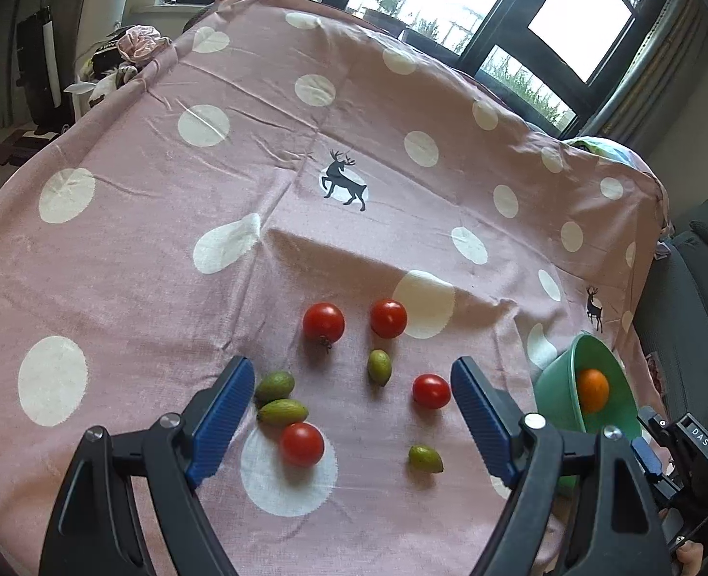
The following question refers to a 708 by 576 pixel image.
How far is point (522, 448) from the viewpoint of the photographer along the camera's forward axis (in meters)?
0.064

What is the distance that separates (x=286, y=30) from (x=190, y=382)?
1.739 ft

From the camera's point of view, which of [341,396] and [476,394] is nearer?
[476,394]

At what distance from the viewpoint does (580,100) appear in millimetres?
845

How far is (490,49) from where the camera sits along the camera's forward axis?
771 mm

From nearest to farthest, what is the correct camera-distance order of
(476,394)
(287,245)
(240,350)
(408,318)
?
(476,394), (240,350), (287,245), (408,318)

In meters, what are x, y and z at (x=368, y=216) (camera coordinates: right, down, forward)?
(0.016, -0.080, 0.328)

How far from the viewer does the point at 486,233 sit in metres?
0.441

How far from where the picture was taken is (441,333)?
274 millimetres

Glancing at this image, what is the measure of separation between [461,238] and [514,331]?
167mm

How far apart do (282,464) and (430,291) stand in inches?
7.70

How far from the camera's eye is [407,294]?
268 mm

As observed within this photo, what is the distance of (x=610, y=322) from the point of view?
0.485 m

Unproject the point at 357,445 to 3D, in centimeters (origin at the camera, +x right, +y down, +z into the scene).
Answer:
(0.3, 11.0, 18.7)

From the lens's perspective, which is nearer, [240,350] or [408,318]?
[240,350]

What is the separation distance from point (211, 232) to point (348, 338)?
151 millimetres

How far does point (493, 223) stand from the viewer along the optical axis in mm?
467

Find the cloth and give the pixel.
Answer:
(136, 265)
